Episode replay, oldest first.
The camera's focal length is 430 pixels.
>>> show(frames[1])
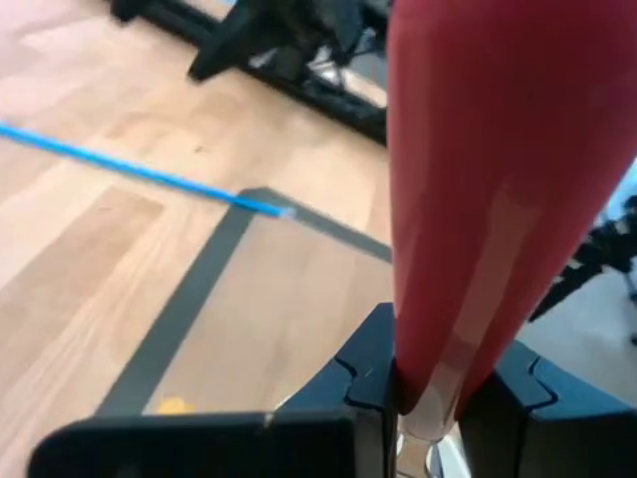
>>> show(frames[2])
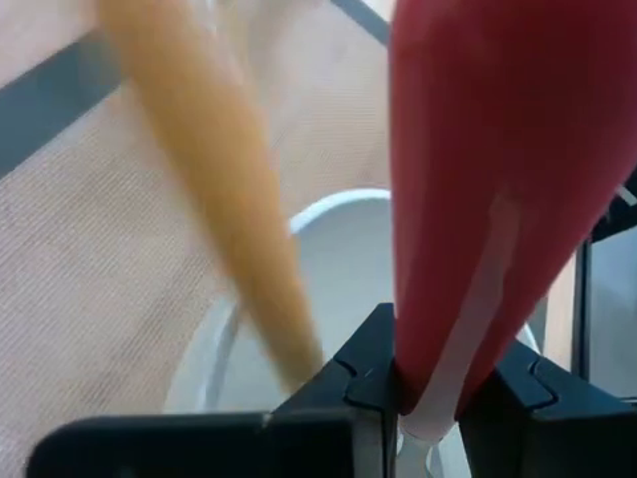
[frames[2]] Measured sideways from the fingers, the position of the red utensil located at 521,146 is 4 mm to the right.
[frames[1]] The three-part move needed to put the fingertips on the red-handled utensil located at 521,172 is 5 mm to the right, 47 mm up and 53 mm back.
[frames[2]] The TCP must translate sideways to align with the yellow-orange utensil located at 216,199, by 82 mm to the left.
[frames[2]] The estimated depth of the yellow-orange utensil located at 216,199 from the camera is 188 mm.
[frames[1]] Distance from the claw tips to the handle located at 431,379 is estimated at 37 mm.
